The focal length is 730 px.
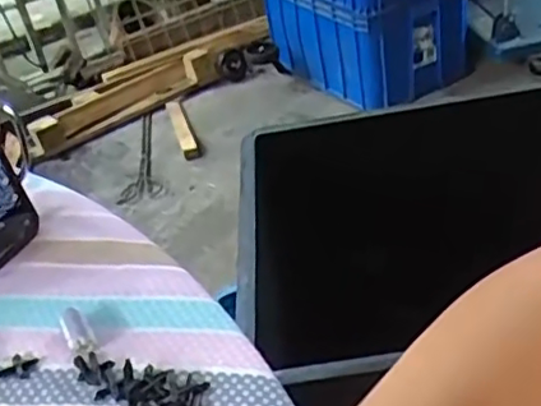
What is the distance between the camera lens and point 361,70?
7.492ft

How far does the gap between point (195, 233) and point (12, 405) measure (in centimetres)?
145.7

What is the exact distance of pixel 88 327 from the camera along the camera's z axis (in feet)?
1.327

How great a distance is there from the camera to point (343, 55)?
2.278 m

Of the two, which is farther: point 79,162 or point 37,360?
point 79,162

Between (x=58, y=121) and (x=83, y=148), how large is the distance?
0.426 feet

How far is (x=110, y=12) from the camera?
284.0 centimetres

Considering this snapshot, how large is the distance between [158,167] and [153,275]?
5.865 feet

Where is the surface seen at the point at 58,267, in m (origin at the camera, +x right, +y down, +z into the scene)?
(-0.130, 0.040, 0.466)

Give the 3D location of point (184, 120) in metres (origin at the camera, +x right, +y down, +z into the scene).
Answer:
(-0.268, -0.259, 2.365)

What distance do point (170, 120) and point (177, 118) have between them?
2.7cm

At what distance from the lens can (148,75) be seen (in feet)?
8.789

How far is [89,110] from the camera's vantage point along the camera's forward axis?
2.584 metres

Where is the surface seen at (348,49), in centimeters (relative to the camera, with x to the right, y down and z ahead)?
(24.0, -46.6, 223.0)

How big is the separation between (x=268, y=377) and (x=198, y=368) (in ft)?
0.124

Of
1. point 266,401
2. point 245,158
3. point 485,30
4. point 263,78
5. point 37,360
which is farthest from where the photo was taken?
point 263,78

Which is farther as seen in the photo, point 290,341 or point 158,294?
point 290,341

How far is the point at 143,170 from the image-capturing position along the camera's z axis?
2227 millimetres

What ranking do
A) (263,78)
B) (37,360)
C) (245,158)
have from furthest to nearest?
(263,78)
(245,158)
(37,360)

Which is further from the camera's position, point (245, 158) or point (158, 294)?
point (245, 158)

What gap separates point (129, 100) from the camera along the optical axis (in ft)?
8.639

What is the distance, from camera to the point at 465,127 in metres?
0.905

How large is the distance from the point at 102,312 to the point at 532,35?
2086 millimetres
